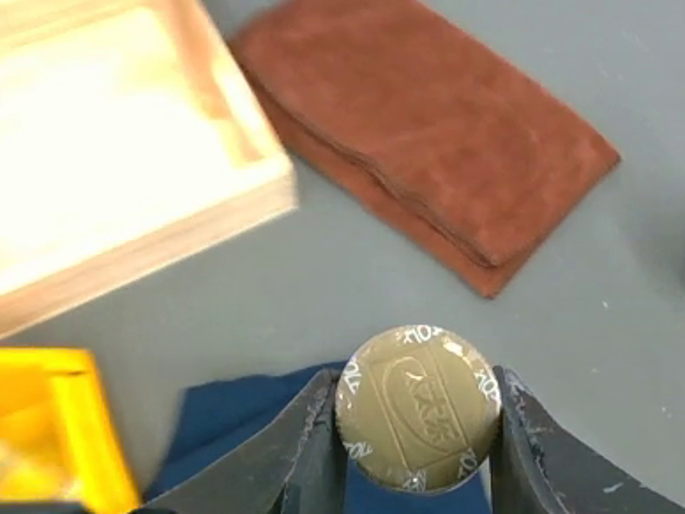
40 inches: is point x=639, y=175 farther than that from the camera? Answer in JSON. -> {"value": false}
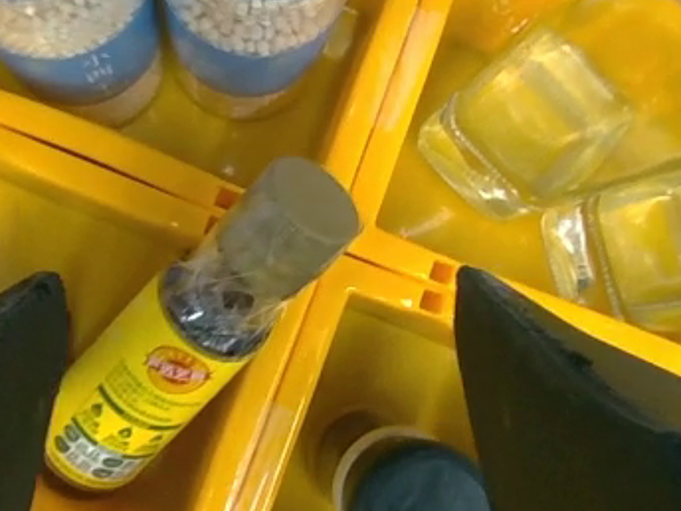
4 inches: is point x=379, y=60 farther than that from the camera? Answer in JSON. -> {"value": true}
